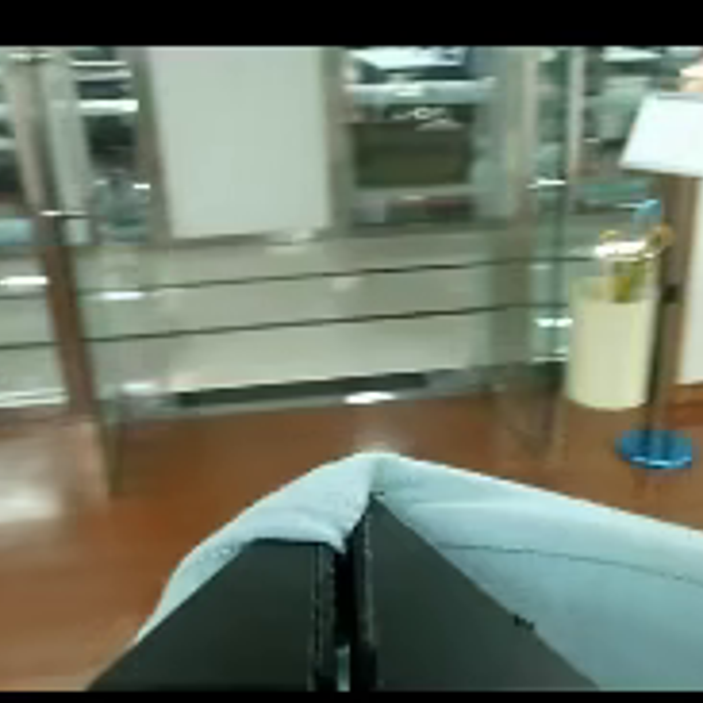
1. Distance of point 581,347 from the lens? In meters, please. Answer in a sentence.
Point 581,347 is at a depth of 2.55 m.
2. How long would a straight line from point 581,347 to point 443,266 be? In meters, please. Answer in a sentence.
A string stretched from point 581,347 to point 443,266 would measure 0.45 m.
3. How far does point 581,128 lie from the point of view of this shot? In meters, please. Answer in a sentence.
The range from the camera to point 581,128 is 2.35 m.
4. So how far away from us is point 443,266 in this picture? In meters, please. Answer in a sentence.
In this image, the depth of point 443,266 is roughly 2.53 m.
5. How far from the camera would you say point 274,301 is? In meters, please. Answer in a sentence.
Point 274,301 lies at roughly 2.52 m from the camera.
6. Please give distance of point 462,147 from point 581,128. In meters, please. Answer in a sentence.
The direct distance between point 462,147 and point 581,128 works out to 0.30 m.
